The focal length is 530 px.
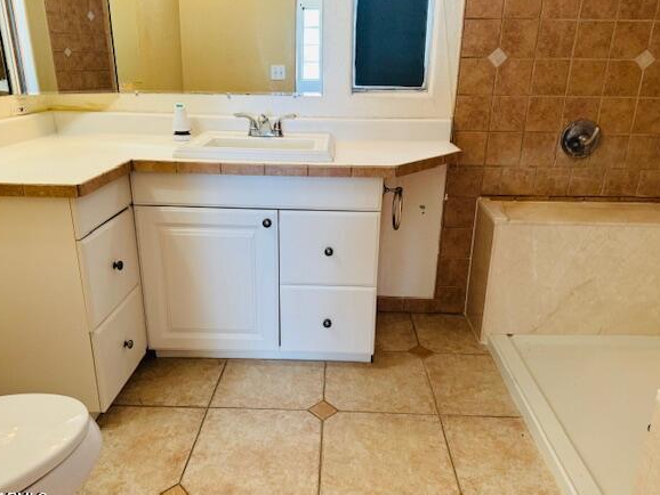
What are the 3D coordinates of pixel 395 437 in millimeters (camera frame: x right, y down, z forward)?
(209, 606, 1687)

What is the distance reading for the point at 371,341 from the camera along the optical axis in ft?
6.55

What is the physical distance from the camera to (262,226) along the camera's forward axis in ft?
6.01

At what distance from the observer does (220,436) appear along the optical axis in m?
1.67

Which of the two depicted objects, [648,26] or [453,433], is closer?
[453,433]

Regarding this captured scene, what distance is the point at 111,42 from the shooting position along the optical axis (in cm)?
216

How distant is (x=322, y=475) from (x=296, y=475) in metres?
0.08

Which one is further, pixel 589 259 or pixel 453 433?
pixel 589 259

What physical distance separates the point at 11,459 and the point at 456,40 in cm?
199

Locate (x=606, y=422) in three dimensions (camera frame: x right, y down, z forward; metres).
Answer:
(0.90, 0.57, 1.73)

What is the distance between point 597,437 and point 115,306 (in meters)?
1.58

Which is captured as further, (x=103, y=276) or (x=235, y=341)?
(x=235, y=341)

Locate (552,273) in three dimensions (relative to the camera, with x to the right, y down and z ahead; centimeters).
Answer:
(88, 10, 212)

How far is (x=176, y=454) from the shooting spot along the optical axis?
62.7 inches

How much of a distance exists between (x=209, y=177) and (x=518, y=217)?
122cm

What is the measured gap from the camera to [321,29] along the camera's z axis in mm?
2095

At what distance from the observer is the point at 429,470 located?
1558 millimetres

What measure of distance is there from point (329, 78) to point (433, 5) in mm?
498

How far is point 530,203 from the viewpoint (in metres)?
2.30

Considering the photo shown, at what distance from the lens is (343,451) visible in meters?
1.62

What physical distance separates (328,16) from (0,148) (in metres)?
1.31
